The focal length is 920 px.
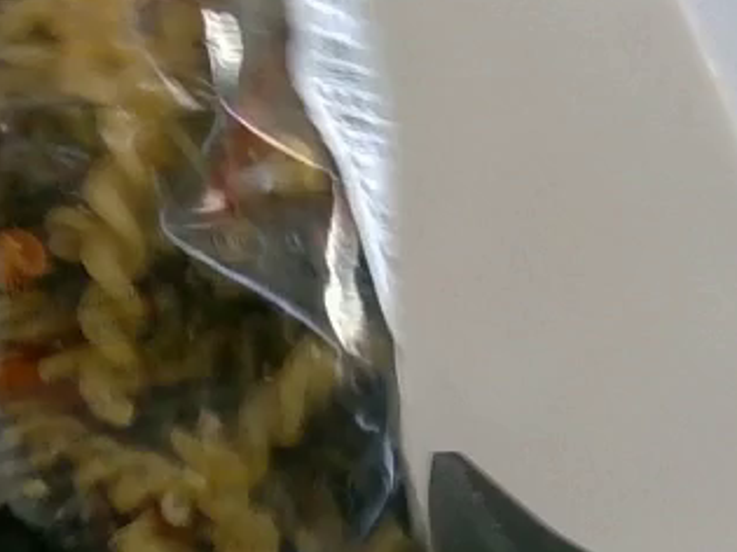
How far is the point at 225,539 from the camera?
94 millimetres

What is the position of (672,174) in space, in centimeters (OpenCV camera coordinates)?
(11.2, -3.7, 35.1)

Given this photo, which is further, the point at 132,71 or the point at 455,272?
the point at 455,272

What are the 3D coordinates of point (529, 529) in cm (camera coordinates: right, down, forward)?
(1.9, 2.9, 10.6)

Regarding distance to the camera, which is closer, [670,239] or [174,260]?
[174,260]

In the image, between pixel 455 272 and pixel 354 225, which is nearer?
pixel 354 225

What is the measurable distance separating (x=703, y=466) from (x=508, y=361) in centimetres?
9.0

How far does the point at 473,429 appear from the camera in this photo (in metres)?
0.35

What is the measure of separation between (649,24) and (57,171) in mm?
292

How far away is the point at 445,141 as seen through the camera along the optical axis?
1.115 ft

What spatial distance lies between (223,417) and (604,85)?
0.926 feet

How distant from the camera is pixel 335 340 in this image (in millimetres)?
99

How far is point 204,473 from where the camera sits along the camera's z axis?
0.10m

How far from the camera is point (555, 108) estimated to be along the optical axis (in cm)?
34.7

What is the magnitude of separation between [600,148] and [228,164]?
27.3 cm

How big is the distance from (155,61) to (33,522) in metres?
0.05

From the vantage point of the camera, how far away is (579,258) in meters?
0.35

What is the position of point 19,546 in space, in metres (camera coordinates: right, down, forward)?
(-0.039, 0.030, 0.097)

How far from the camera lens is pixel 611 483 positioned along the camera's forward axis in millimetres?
357

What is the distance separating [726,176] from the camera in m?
0.35

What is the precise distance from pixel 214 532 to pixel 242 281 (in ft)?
0.09
